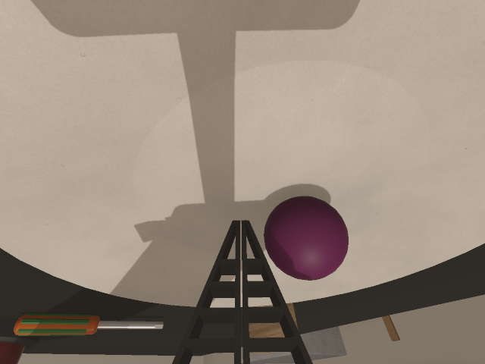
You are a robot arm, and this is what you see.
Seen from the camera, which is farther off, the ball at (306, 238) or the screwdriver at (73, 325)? the screwdriver
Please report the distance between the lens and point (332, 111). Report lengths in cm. 8.5 cm
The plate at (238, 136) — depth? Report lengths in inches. 3.6 in
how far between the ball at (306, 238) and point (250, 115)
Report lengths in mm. 54 mm
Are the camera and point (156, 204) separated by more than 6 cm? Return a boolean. true
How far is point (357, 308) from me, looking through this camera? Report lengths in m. 0.354 m
